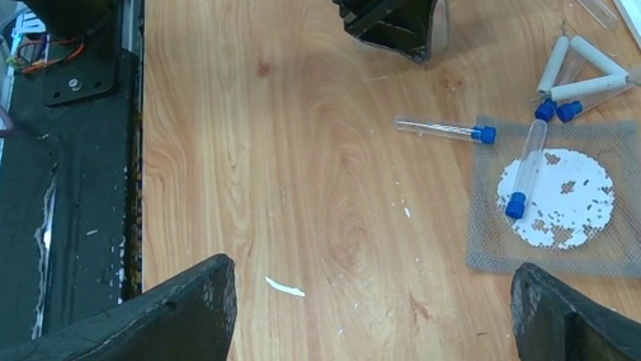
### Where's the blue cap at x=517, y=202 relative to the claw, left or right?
right

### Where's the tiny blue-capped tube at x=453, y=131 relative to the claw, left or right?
right

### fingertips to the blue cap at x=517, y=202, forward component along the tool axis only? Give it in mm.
172

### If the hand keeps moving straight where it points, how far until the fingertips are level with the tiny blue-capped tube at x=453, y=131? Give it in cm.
23.9

